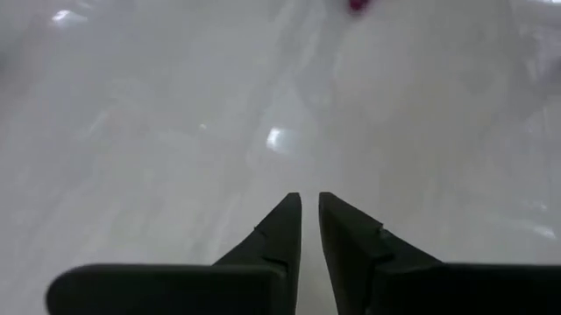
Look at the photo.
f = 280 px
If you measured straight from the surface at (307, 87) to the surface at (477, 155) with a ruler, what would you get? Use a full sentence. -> The Euclidean distance from the surface at (307, 87) to the surface at (477, 155) measures 0.108 m.
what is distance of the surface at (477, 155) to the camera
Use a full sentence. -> From the lens, the surface at (477, 155) is about 0.165 m away.
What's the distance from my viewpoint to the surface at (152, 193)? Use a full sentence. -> The distance from the camera to the surface at (152, 193) comes out to 0.141 m.
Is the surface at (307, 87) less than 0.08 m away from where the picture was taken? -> No.
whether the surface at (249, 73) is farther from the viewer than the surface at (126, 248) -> Yes.
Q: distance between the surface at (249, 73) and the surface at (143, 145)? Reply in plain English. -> Straight-line distance, the surface at (249, 73) to the surface at (143, 145): 0.077 m.
